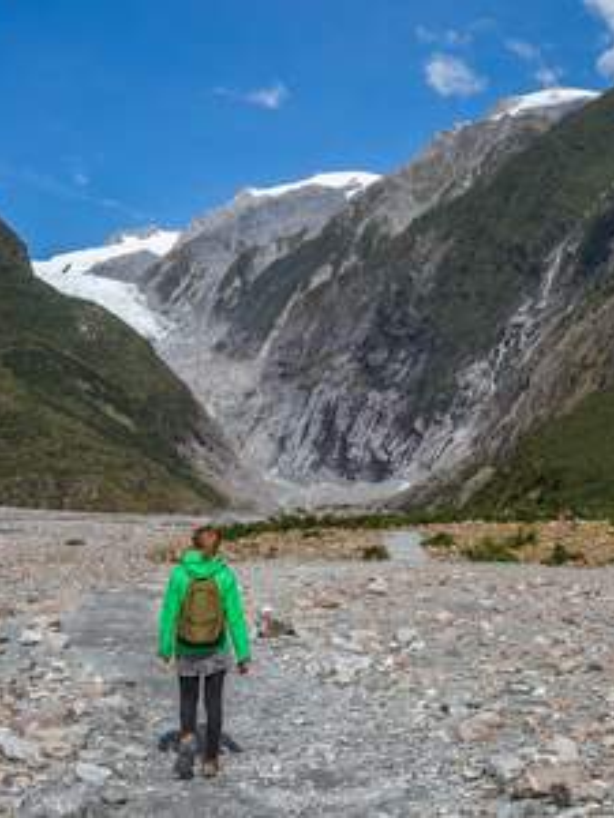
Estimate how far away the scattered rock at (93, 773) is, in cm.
1130.5
